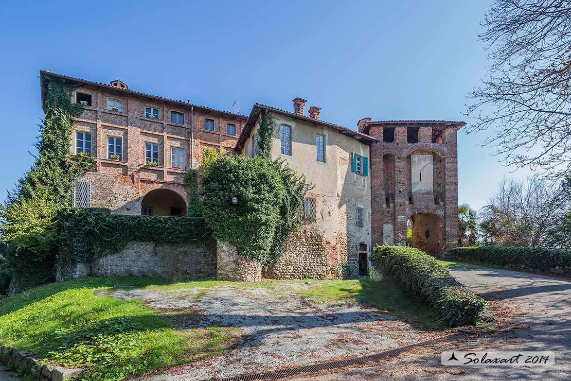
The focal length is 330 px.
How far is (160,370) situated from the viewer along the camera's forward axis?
5883 millimetres

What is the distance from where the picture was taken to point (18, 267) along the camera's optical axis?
1569 cm

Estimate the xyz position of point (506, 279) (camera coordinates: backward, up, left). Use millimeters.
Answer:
(-13914, -3777, -9425)

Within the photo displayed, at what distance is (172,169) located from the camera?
2334cm

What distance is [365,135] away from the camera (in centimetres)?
2148

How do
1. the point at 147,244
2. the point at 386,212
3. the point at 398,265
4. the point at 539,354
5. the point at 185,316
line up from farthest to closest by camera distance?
the point at 386,212 → the point at 147,244 → the point at 398,265 → the point at 185,316 → the point at 539,354

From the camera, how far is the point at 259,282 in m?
14.6

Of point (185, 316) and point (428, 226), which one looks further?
point (428, 226)

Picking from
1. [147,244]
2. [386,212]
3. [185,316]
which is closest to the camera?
[185,316]

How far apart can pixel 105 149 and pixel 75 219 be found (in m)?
8.05

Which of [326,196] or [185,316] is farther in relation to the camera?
[326,196]

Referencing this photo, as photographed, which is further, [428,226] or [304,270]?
[428,226]

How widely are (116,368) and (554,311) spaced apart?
1064 centimetres

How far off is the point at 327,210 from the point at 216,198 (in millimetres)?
7049

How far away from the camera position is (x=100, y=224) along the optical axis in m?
14.8

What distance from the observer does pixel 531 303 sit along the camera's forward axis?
9766mm

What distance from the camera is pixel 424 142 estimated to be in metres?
26.0

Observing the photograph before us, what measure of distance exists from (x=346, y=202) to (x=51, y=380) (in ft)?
55.3

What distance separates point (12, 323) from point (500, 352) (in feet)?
41.1

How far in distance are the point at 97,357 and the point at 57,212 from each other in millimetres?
11396

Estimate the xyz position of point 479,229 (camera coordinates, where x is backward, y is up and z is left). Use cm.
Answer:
(-2731, -324, -1622)

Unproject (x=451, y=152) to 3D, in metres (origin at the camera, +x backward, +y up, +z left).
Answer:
(-26.17, 3.03, -13.28)

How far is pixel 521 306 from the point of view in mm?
9570
